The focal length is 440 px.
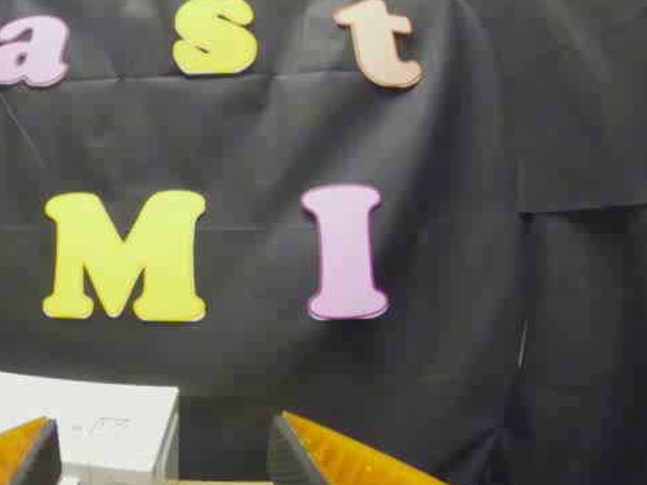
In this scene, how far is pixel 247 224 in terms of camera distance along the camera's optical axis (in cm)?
88.2

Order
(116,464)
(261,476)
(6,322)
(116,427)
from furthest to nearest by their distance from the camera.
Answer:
(261,476)
(6,322)
(116,427)
(116,464)

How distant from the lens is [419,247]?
0.925m

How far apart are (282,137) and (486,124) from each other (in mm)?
481

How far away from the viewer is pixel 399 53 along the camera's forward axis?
942 millimetres

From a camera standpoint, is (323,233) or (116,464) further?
(323,233)

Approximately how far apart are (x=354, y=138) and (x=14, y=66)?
0.822m

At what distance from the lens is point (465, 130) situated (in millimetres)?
931

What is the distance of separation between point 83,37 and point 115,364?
87.5cm

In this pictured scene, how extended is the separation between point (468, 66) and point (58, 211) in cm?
103.5

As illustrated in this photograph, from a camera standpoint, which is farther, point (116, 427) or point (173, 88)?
point (173, 88)

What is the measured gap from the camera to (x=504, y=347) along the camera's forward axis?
0.918m

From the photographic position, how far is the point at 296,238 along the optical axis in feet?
2.908

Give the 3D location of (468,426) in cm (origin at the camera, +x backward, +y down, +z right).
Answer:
(-91.7, 46.5, 38.6)

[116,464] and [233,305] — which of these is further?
[233,305]

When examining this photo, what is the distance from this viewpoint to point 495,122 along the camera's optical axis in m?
0.931

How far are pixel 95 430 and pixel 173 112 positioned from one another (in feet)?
2.394

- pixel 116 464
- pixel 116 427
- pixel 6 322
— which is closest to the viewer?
pixel 116 464

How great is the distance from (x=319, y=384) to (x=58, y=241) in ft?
2.189

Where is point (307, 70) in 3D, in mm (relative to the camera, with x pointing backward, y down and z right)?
(-917, -432, -8)

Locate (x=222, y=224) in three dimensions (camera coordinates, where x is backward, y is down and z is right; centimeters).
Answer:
(-87.7, -4.1, -20.8)

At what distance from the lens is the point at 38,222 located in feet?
2.590

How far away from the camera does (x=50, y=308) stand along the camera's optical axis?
2.577 feet
